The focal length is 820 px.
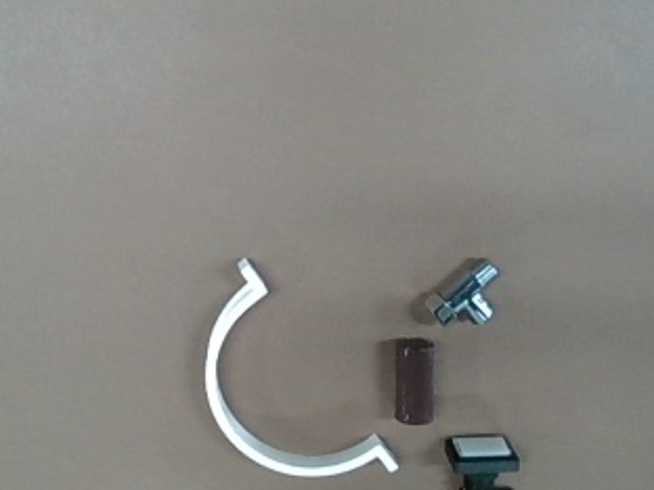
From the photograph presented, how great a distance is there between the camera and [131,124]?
0.586 metres

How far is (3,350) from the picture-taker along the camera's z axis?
60.4 centimetres

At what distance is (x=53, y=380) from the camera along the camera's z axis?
612 mm

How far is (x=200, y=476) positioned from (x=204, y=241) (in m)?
0.187

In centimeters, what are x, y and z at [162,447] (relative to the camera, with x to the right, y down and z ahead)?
(-12.9, 15.7, 63.0)

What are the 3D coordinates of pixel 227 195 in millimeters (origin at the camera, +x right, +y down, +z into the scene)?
(-75, -37, 603)

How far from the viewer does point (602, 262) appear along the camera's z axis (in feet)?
2.116

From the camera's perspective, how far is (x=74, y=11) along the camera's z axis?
1.866 feet

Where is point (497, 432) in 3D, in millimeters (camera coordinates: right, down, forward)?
(135, 149, 659)

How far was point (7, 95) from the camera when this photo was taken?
0.573m

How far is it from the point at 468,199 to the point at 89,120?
0.949 feet

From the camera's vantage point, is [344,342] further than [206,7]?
Yes

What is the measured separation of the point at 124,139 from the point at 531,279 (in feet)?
1.076

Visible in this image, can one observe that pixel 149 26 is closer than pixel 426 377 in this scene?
Yes

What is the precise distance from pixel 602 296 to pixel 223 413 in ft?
1.013

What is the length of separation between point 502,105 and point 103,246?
0.316 metres

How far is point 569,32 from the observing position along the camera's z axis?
24.07 inches

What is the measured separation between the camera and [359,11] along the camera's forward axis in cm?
59.1

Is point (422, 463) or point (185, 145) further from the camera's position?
point (422, 463)

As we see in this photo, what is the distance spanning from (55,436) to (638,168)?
494 millimetres

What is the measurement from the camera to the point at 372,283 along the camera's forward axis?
627mm
